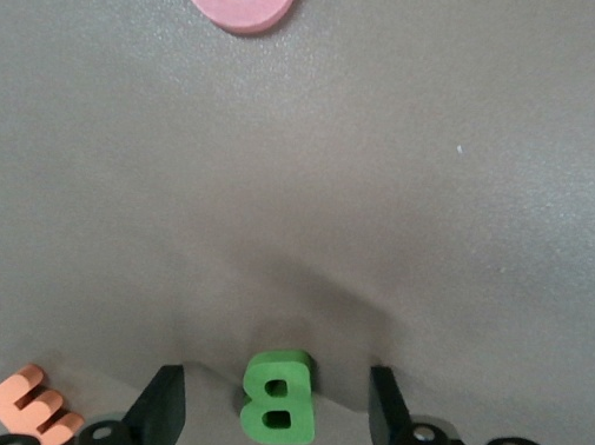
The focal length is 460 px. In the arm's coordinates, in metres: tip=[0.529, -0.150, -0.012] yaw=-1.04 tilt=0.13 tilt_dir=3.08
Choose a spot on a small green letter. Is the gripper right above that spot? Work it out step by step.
Small green letter: at (278, 411)
Spot straight below the gripper: (275, 403)
Gap right in the image ≈ 0.002 m
Gap up in the image ≈ 0.000 m
Image right, in the arm's axes = (cos(yaw), sin(yaw)) = (cos(-1.04), sin(-1.04)) = (0.506, -0.862)
Image up, in the arm's axes = (-sin(yaw), cos(yaw)) = (0.862, 0.506)
Move = gap right * image right + gap up * image up = 0.002 * (0.506, -0.862) + 0.000 * (0.862, 0.506) = (0.001, -0.002) m
Target = tip + move = (0.529, -0.150) + (0.001, -0.002) = (0.530, -0.152) m
Length of the move = sqrt(0.001^2 + (-0.002)^2) = 0.002 m
Lined up (within 0.02 m)? 0.002 < 0.02, so yes
